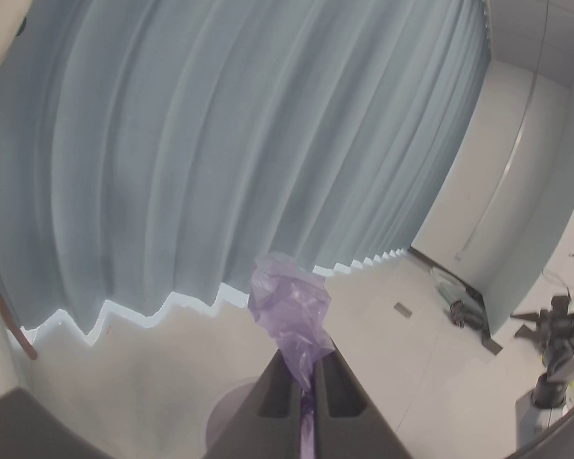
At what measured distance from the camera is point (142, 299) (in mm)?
490

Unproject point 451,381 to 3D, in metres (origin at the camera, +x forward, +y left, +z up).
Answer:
(0.681, -0.776, -0.743)

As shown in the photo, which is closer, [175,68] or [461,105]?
[175,68]

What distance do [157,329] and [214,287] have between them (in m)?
0.238

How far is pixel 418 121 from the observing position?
3.240 feet

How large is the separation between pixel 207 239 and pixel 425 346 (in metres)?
1.188

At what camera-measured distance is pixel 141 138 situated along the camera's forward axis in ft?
1.141

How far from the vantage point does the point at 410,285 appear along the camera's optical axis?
155.5 centimetres

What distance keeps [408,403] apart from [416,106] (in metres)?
1.403

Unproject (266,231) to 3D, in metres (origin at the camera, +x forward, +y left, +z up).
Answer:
(0.679, 0.065, -0.005)

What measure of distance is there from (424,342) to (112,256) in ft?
4.618

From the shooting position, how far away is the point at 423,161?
1291mm

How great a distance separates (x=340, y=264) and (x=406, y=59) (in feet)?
3.934

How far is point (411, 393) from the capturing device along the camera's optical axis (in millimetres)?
617

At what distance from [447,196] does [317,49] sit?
2.239 meters

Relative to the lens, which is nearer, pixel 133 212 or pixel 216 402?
pixel 216 402

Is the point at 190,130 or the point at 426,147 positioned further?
the point at 426,147

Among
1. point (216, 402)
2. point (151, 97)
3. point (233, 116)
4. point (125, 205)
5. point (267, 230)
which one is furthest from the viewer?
point (267, 230)

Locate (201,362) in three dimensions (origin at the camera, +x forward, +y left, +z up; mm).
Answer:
(540, 260, -397)

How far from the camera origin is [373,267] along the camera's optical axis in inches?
64.88

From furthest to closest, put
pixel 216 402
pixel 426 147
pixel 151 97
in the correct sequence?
1. pixel 426 147
2. pixel 151 97
3. pixel 216 402

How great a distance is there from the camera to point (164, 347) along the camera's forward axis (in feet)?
1.743

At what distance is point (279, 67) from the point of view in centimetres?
41.0
